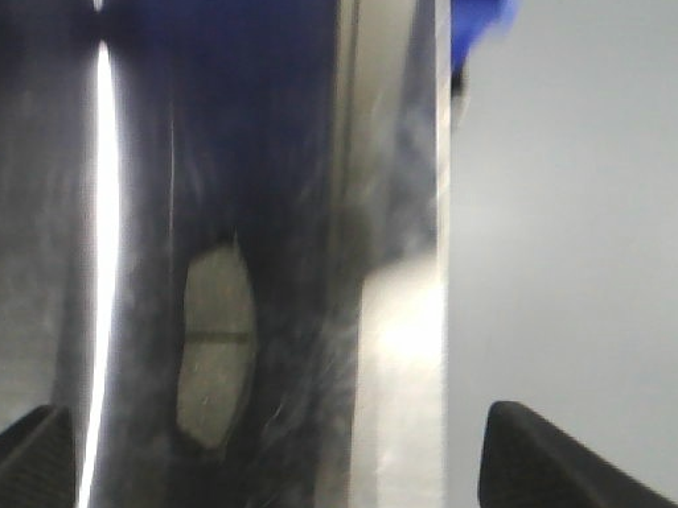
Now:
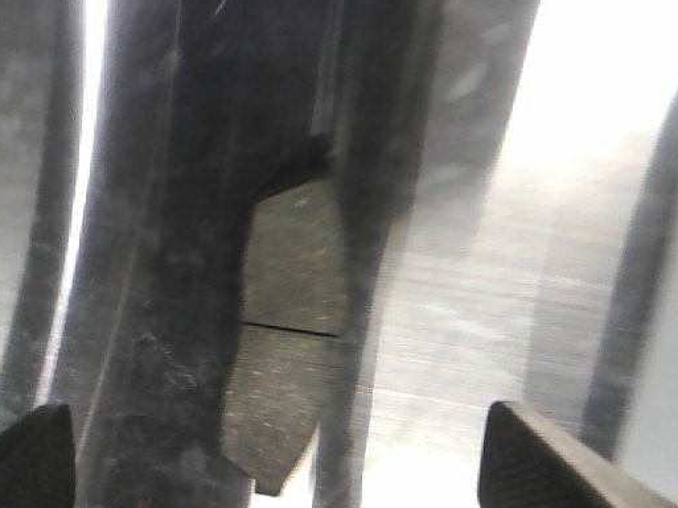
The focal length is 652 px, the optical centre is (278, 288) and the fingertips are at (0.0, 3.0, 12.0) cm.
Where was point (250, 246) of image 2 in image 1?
[187, 290]
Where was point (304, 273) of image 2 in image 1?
[221, 301]
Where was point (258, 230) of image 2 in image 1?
[191, 280]
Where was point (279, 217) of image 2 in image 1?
[203, 271]
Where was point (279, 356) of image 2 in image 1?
[209, 356]
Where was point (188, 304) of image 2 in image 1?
[153, 337]
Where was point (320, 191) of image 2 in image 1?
[227, 253]
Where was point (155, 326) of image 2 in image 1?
[133, 353]
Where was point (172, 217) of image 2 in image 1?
[141, 285]
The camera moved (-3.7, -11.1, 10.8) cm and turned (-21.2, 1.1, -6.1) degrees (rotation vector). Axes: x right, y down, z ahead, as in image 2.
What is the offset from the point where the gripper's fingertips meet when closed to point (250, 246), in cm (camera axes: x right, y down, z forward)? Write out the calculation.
Same point in image 1: (187, 290)
Lens distortion: small
With the camera's turn undone = (187, 290) rotated by (21.2, -1.1, 6.1) degrees = (181, 26)
Parallax in y = 26 - 246 = -220 px
Pixels from centre = 26 - 288 = -262 px
Depth = (focal length * move down - pixels from centre * move ahead) / parallax = (652 * (-11.1) - (-262) * 10.8) / (-220) = (-7237.2 - (-2829.6)) / (-220) = -4407.6 / (-220) = 20.0 cm
Right of the camera = (x - centre x) * depth / focal length = (250 - 278) * 20.0 / 652 = -0.9 cm
Down from the camera = (y - centre y) * depth / focal length = (246 - 288) * 20.0 / 652 = -1.3 cm
Offset = (right, down, depth) - fingertips = (-0.9, -1.3, 20.0) - (0.0, 3.0, 12.0) = (-0.9, -4.3, 8.0) cm
Between the fingers? no
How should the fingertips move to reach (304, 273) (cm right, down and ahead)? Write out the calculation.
Same point in image 1: (221, 301)
Lens distortion: small
With the camera's turn undone = (221, 301) rotated by (21.2, -1.1, 6.1) degrees = (216, 43)
Parallax in y = 43 - 273 = -230 px
Pixels from centre = 43 - 288 = -245 px
Depth = (focal length * move down - pixels from centre * move ahead) / parallax = (652 * (-11.1) - (-245) * 10.8) / (-230) = (-7237.2 - (-2646)) / (-230) = -4591.2 / (-230) = 20.0 cm
Right of the camera = (x - centre x) * depth / focal length = (304 - 278) * 20.0 / 652 = 0.8 cm
Down from the camera = (y - centre y) * depth / focal length = (273 - 288) * 20.0 / 652 = -0.5 cm
Offset = (right, down, depth) - fingertips = (0.8, -0.5, 20.0) - (0.0, 3.0, 12.0) = (0.8, -3.5, 8.0) cm
Between the fingers? no
